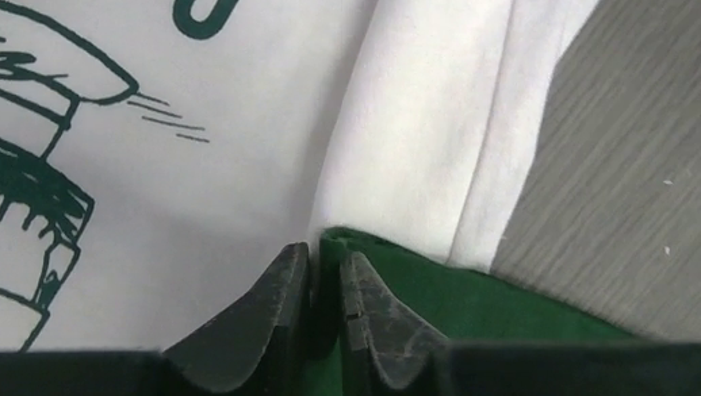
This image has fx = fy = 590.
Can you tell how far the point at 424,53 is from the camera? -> The point at 424,53 sits about 15.4 cm away.
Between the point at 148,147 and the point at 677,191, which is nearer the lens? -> The point at 148,147.
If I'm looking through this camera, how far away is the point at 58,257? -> Close to 15.4 cm.
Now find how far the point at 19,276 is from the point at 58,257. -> 1.2 cm
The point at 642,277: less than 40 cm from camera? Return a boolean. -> true
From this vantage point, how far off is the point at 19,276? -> It's 15.3 cm away.
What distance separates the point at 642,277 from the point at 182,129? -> Just about 15.3 cm.
